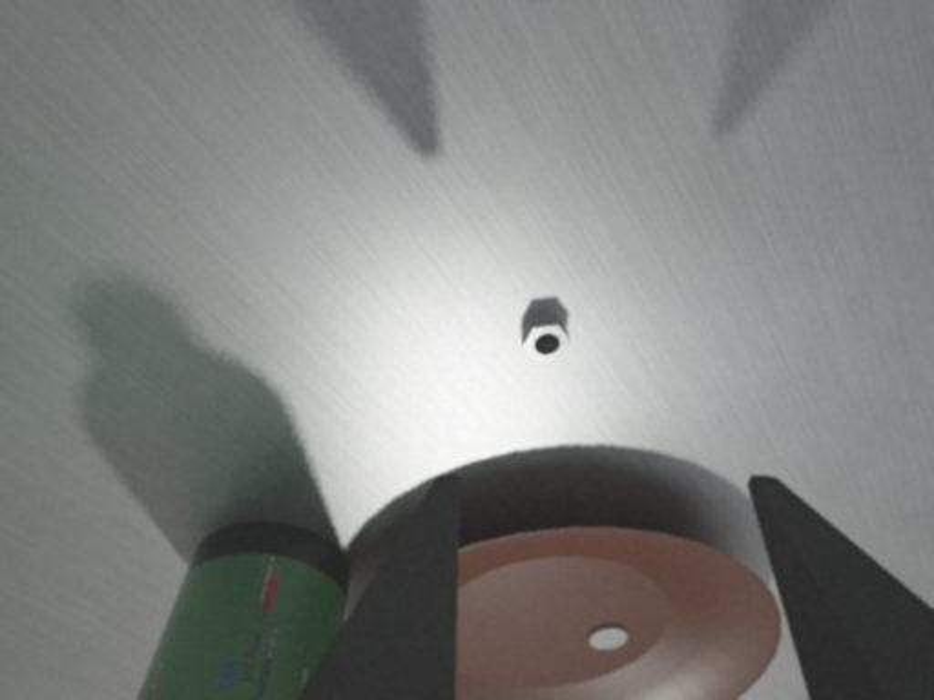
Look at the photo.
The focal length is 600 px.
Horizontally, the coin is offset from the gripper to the right.
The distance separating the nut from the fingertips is 5.9 cm.
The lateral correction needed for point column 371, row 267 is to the left.
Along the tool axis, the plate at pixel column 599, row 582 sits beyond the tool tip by 4.6 cm.
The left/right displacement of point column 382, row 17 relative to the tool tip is 5.2 cm to the left.
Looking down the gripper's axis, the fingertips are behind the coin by 4.0 cm.
